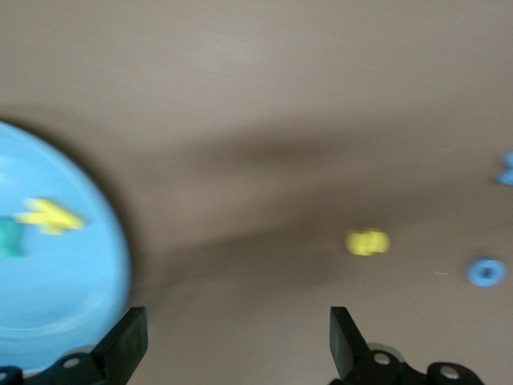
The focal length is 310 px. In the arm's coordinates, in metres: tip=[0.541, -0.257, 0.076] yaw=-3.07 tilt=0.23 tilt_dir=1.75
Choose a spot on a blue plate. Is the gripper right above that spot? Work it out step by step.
Blue plate: pixel (65, 265)
Going straight down, the gripper lands at: (242, 241)
Error right in the image ≈ -0.135 m
Error up in the image ≈ -0.009 m
Image right, in the arm's axes = (cos(yaw), sin(yaw)) = (cos(-3.07), sin(-3.07)) = (-0.997, -0.072)
Image up, in the arm's axes = (-sin(yaw), cos(yaw)) = (0.072, -0.997)
Move = error right × image right + error up × image up = -0.135 × (-0.997, -0.072) + (-0.009) × (0.072, -0.997) = (0.134, 0.019) m
Goal = tip + move = (0.541, -0.257) + (0.134, 0.019) = (0.675, -0.238) m
Length of the move = √(0.134² + 0.019²) = 0.135 m
Lined up (within 0.02 m)? 0.135 ≥ 0.02, so no
